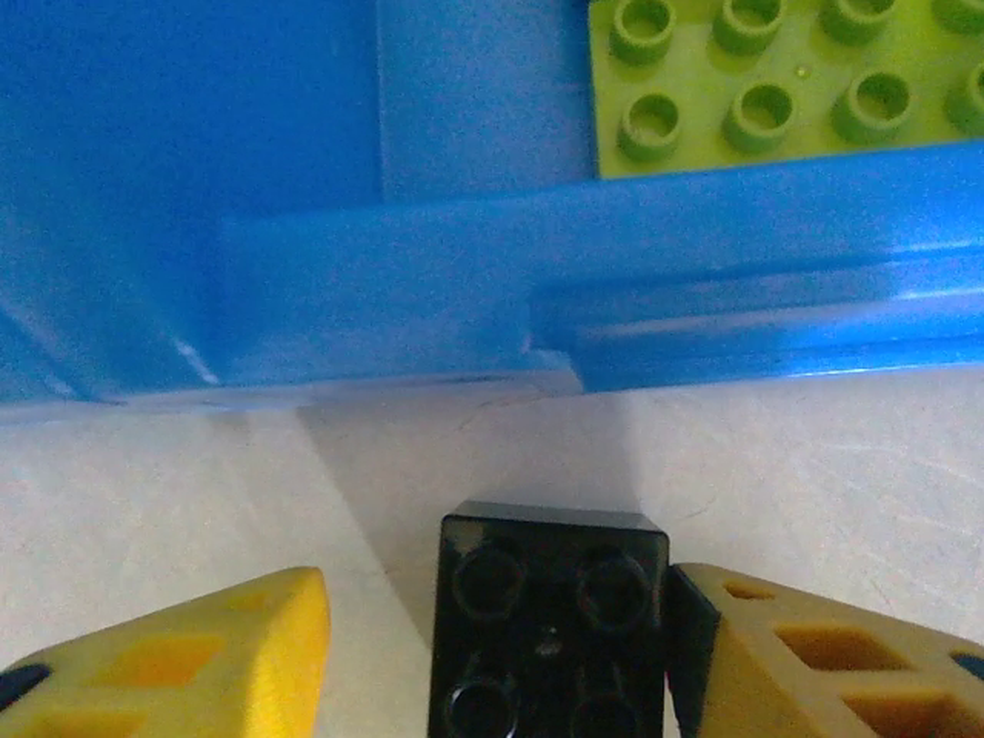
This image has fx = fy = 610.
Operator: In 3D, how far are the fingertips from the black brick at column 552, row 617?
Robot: 0.016 m
